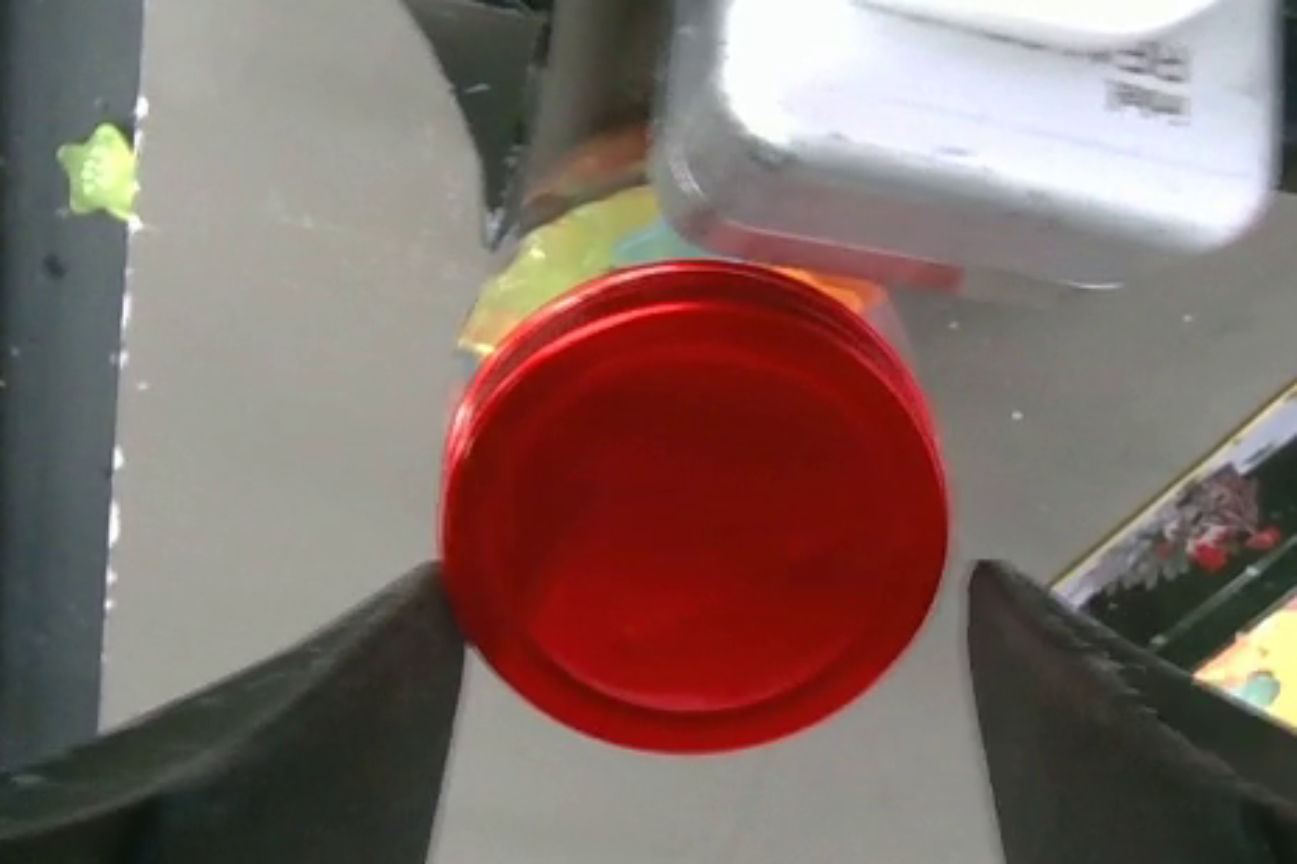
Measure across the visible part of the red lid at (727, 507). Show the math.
Real span: about 6.0 cm
Edges: (445, 507), (946, 507)
Span in pixels = 946 - 445 = 501 px
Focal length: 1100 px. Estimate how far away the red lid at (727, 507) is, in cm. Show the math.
Depth = focal length * real span / span in pixels = 1100 * 6.0 / 501 = 13.2 cm
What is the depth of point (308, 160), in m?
0.24
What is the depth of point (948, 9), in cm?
6.7
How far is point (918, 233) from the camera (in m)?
0.08
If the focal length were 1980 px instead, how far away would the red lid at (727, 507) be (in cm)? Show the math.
Depth = focal length * real span / span in pixels = 1980 * 6.0 / 501 = 23.7 cm
